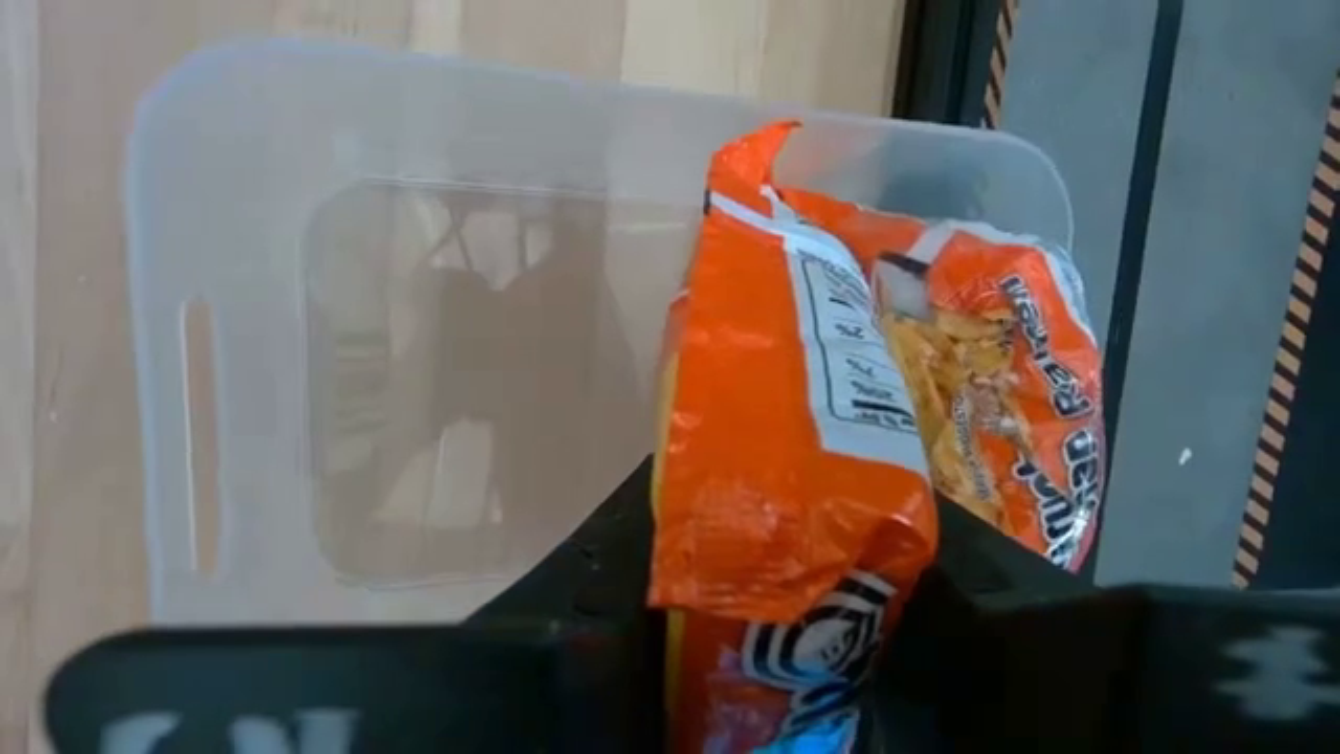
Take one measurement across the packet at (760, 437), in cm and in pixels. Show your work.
Physical size ≈ 2.6 cm
Edge pixels: (659, 434), (919, 443)
Size in the image = √((919 - 659)² + (443 - 434)²) = 260 px
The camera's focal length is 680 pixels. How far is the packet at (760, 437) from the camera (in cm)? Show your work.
Depth = focal length · physical size / size in the image = 680 · 2.6 / 260 = 6.8 cm
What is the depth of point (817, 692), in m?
0.067
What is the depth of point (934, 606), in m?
0.063
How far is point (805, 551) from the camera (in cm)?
6.1
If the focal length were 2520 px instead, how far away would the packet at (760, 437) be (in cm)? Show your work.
Depth = focal length · physical size / size in the image = 2520 · 2.6 / 260 = 25.2 cm
